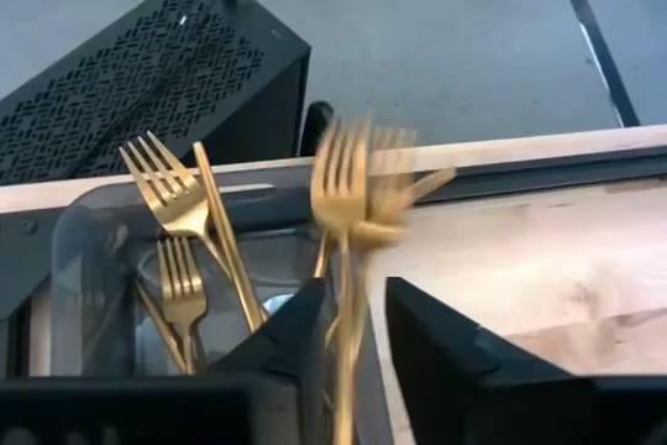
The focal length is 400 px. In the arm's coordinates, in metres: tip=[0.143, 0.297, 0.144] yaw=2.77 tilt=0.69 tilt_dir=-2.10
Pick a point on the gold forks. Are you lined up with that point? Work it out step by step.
Gold forks: at (183, 197)
Going straight down, the gripper lands at: (307, 335)
Gap right in the picture ≈ -0.065 m
Gap up in the picture ≈ 0.055 m
Picture right, in the arm's axes = (cos(yaw), sin(yaw)) = (cos(2.77), sin(2.77)) = (-0.932, 0.363)
Picture up, in the arm's axes = (-sin(yaw), cos(yaw)) = (-0.363, -0.932)
Move = gap right × picture right + gap up × picture up = -0.065 × (-0.932, 0.363) + 0.055 × (-0.363, -0.932) = (0.041, -0.075) m
Target = tip + move = (0.143, 0.297) + (0.041, -0.075) = (0.184, 0.222) m
Length of the move = √(0.041² + (-0.075)²) = 0.085 m
Lined up (within 0.02 m)? 0.085 ≥ 0.02, so no
